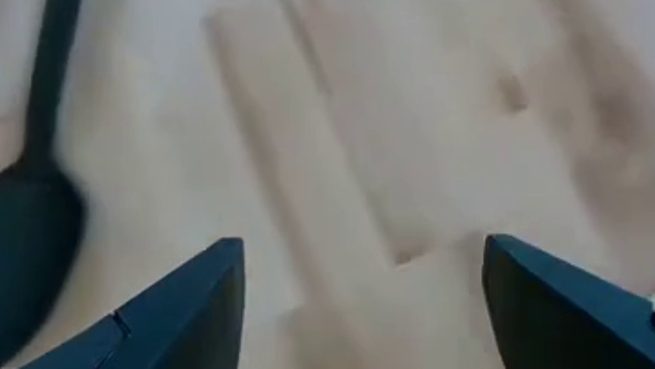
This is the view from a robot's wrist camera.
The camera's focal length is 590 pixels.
**Question:** Report the point-to-point distance between pixel 108,22 and pixel 584,220. (Unit: cm) Answer in a sentence.
**Answer:** The vector from pixel 108,22 to pixel 584,220 has a length of 25.5 centimetres.

**Question:** Camera-to-pixel 612,105 range, in cm? Answer in a sentence.
**Answer:** Measured from the camera, pixel 612,105 is 27.7 centimetres away.

**Question:** Quick check: how far is pixel 612,105 from pixel 628,287, in cm? Answer in a sentence.
**Answer:** The real-world distance between pixel 612,105 and pixel 628,287 is approximately 8.4 centimetres.

**Question:** I need to know: is pixel 427,163 over 18 centimetres from the camera?
**Answer:** yes

**Question:** Depth-wise, how much farther is pixel 108,22 than pixel 584,220, in cm? Answer in a sentence.
**Answer:** Measured from the camera, pixel 108,22 sits behind pixel 584,220 by 4.3 centimetres.

**Question:** I'd like the distance from the camera to pixel 643,110. (Unit: cm) Answer in a sentence.
**Answer:** As far as I can tell, pixel 643,110 is 27.5 centimetres from the camera.

